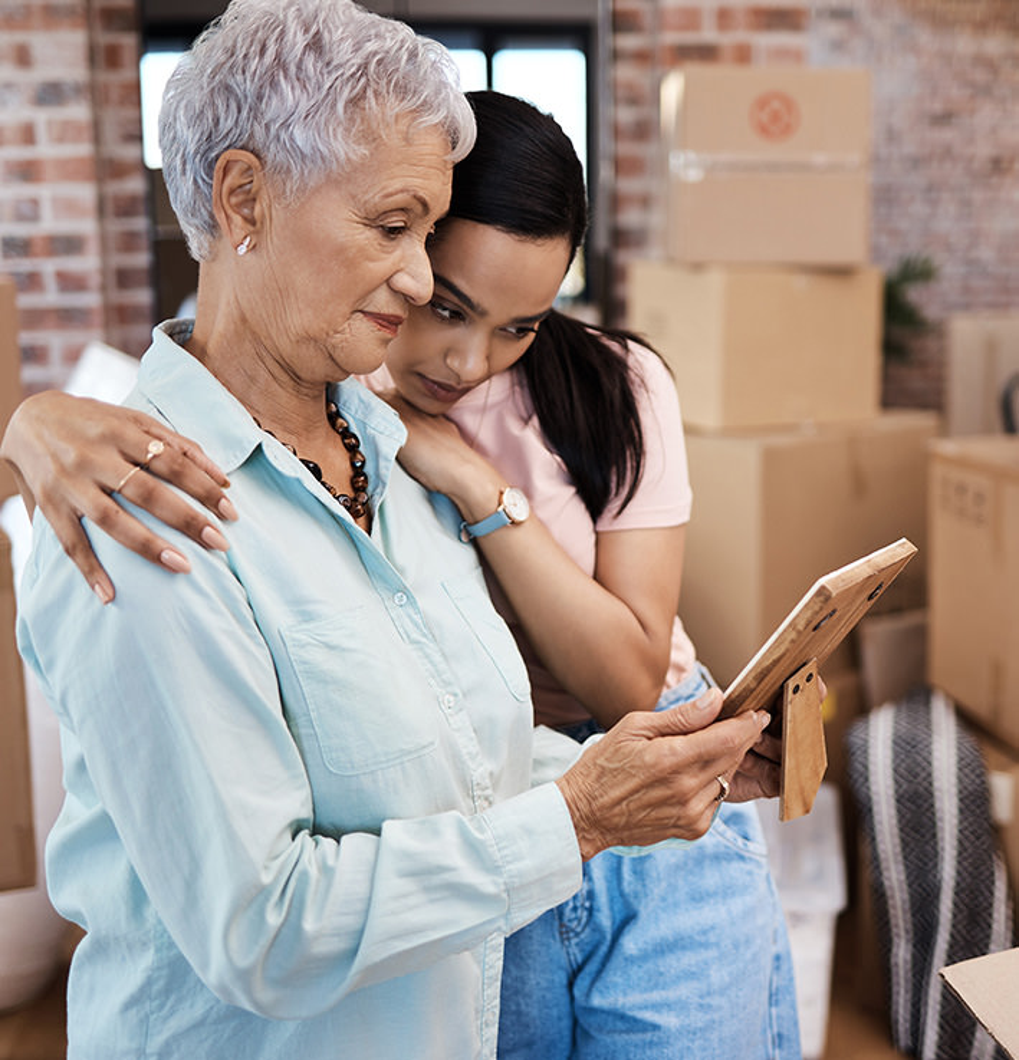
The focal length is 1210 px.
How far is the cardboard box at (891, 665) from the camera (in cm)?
264.3
